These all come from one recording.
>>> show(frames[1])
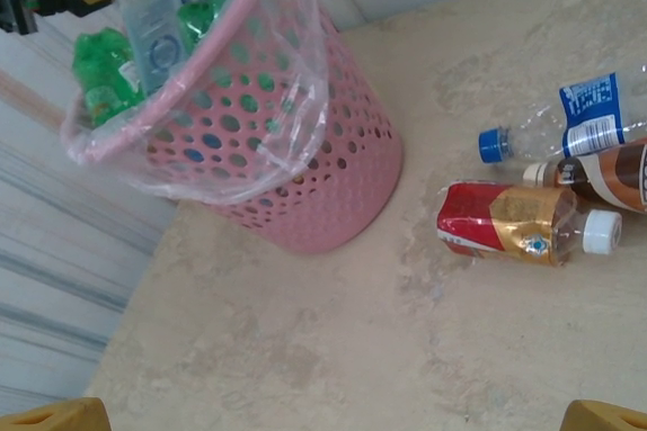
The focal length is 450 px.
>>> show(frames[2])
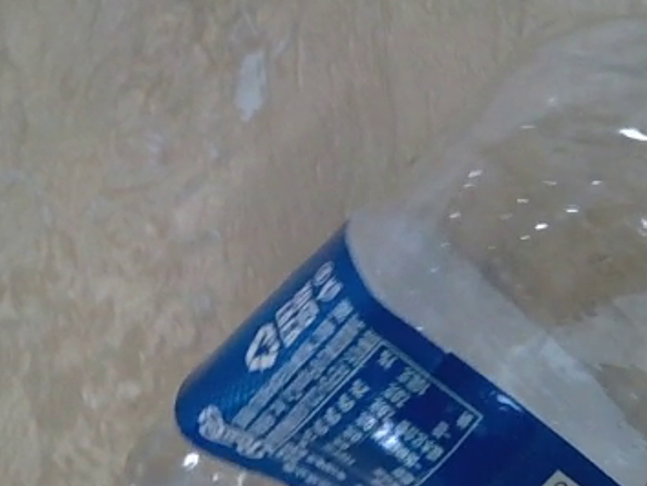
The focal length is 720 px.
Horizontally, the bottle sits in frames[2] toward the right.
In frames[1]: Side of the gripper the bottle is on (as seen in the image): right
